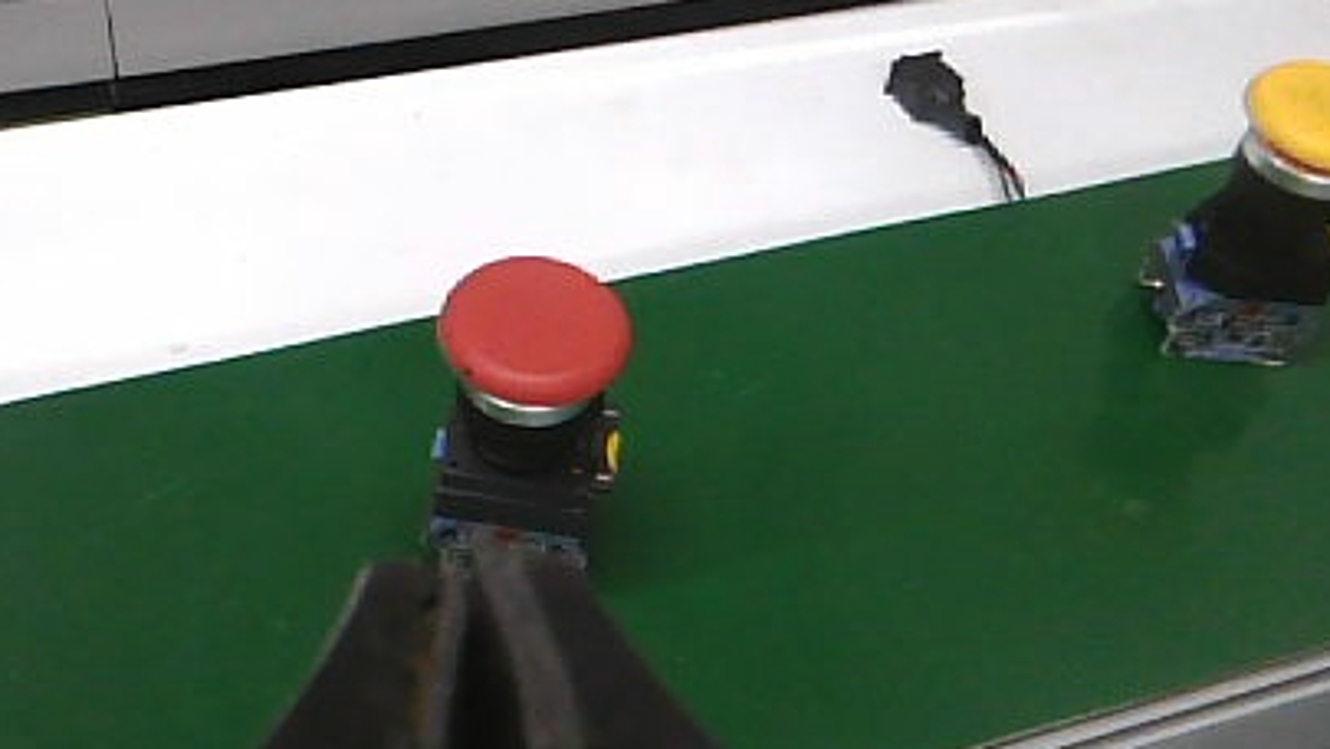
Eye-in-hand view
Input: Could you tell me the width of the red button at <533, 333>? (in cm) Reply in plain English.
Output: Somewhere near 3.7 cm.
